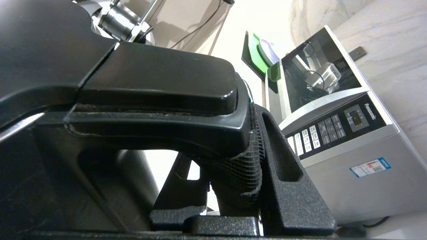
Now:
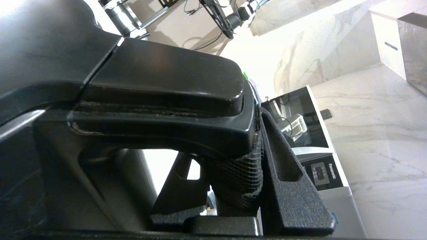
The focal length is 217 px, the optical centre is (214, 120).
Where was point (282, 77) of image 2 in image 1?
[300, 27]
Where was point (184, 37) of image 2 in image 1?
[187, 21]
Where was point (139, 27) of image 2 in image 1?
[138, 23]
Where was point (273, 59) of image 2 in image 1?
[284, 11]
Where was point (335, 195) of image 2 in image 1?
[378, 137]
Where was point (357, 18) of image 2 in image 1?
out of view
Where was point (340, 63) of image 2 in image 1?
out of view
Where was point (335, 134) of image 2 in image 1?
[374, 72]
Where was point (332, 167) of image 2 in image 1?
[370, 107]
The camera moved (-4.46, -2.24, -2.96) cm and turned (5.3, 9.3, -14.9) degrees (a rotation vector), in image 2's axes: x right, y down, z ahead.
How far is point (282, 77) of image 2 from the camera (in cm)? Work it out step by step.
In image 1: (300, 27)
Lens distortion: small
With the camera's turn undone = (300, 27) rotated by (-5.3, -9.3, 14.9) degrees = (276, 73)
Shift in x = 276 - 282 = -6 px, too small to triangulate
Depth ≈ 137.1 cm
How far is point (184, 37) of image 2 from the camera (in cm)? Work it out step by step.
In image 1: (187, 21)
Lens distortion: small
With the camera's turn undone = (187, 21) rotated by (-5.3, -9.3, 14.9) degrees = (176, 34)
Shift in x = 176 - 184 = -8 px, too small to triangulate
Depth ≈ 147.1 cm
